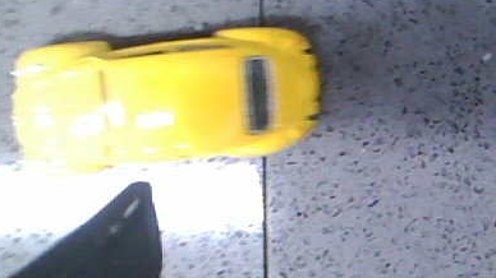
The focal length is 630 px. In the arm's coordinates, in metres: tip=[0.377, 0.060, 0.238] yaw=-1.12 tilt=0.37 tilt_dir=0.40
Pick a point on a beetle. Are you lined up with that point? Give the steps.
Beetle: pixel (166, 95)
Where the gripper would land: (335, 137)
Gap right in the picture ≈ -0.054 m
Gap up in the picture ≈ 0.019 m
Picture right, in the arm's axes = (cos(yaw), sin(yaw)) = (cos(-1.12), sin(-1.12)) = (0.436, -0.900)
Picture up, in the arm's axes = (-sin(yaw), cos(yaw)) = (0.900, 0.436)
Move = gap right × picture right + gap up × picture up = -0.054 × (0.436, -0.900) + 0.019 × (0.900, 0.436) = (-0.006, 0.057) m
New position = tip + move = (0.377, 0.060) + (-0.006, 0.057) = (0.371, 0.117) m
Length of the move = √((-0.006)² + 0.057²) = 0.057 m
Lined up (within 0.02 m)? 0.057 ≥ 0.02, so no
